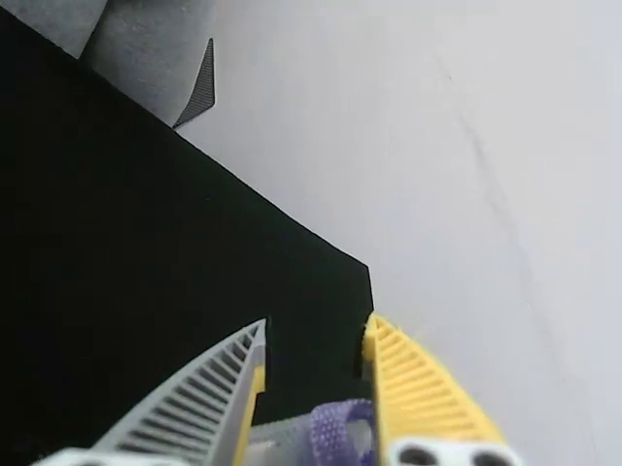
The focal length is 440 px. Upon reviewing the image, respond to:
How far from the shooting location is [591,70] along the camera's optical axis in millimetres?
561

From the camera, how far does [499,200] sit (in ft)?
1.918

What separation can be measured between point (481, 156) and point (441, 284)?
186 millimetres

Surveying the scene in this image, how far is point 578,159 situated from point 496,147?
10.0cm

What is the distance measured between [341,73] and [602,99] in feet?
1.309

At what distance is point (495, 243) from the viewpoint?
22.56 inches

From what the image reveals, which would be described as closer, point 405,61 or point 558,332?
point 558,332

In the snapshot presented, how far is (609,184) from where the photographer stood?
51.8cm

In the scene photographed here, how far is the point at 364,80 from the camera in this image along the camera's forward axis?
2.469ft

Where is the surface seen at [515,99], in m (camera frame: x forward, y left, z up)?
(0.608, -0.295, 0.176)

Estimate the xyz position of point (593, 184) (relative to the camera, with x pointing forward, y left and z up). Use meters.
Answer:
(0.528, -0.350, 0.052)

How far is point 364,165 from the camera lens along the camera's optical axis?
70.6 cm

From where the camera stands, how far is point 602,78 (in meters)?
0.551

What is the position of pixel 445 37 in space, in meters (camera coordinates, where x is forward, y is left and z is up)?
(0.693, -0.227, 0.298)

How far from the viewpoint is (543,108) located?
58.4 centimetres

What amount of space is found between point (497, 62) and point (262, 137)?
412 mm

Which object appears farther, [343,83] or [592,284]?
[343,83]

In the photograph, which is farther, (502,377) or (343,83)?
(343,83)

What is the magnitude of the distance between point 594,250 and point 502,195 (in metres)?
0.124

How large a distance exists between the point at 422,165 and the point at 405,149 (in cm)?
4.0

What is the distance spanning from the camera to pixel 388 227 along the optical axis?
0.655 m
